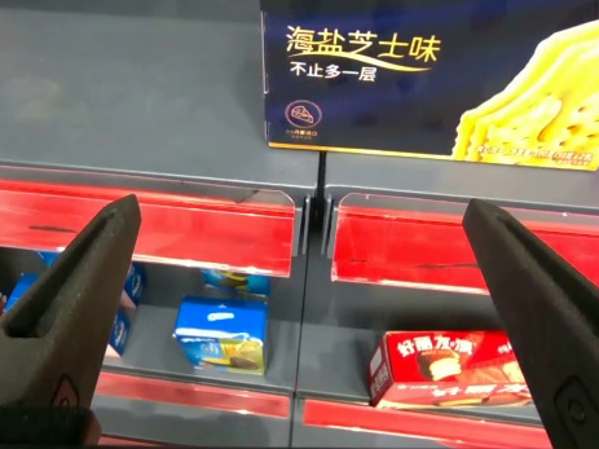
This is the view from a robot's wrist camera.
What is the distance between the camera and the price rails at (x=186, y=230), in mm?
212
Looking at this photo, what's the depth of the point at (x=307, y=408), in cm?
52.5
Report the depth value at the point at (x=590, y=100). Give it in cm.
17.8
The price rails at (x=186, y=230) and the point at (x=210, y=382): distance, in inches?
15.1
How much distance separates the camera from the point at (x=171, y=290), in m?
0.587
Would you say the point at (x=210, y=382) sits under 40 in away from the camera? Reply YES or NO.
YES.
